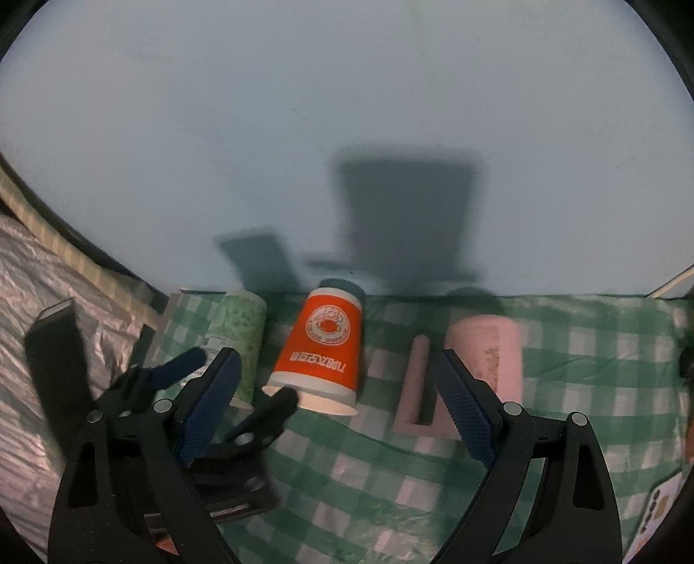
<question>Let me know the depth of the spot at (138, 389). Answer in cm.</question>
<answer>14.0 centimeters</answer>
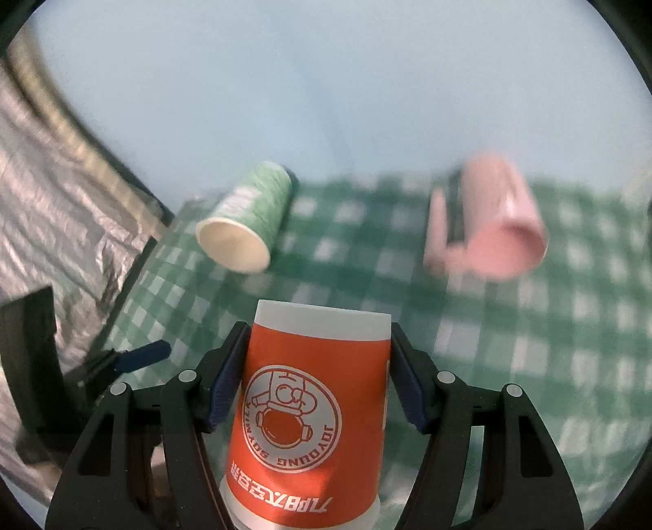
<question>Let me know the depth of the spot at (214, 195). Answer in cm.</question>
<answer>43.9 centimeters</answer>
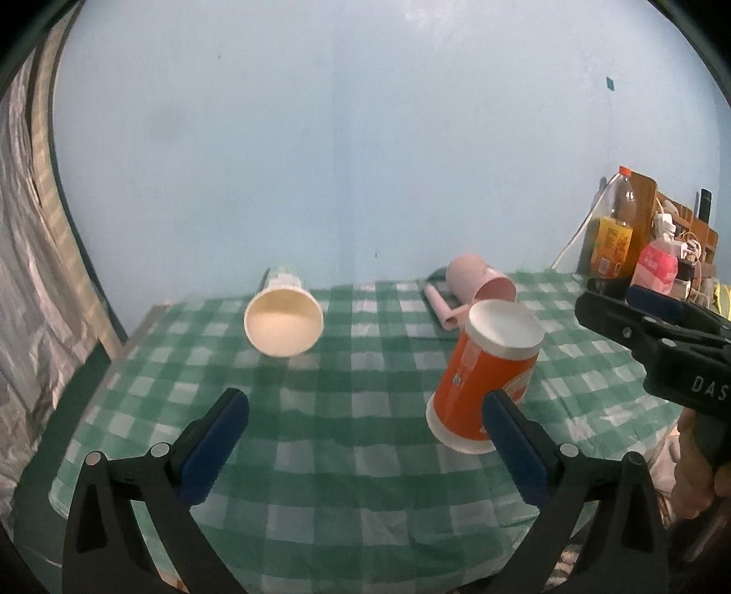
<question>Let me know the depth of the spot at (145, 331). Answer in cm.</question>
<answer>33.8 centimeters</answer>
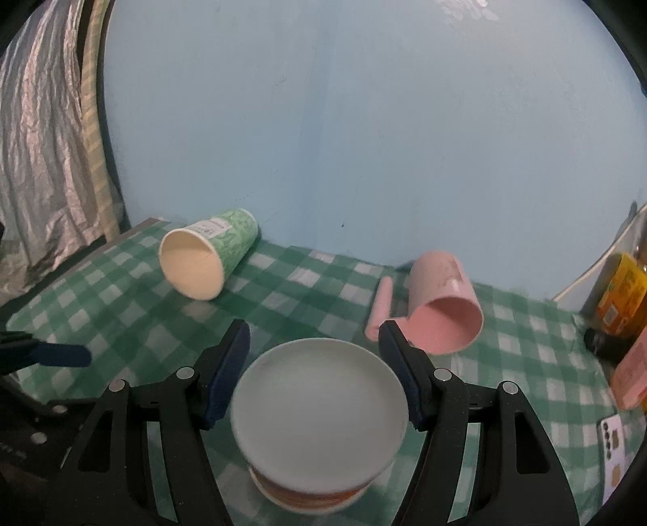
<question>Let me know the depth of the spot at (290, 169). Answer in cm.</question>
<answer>31.6 centimeters</answer>
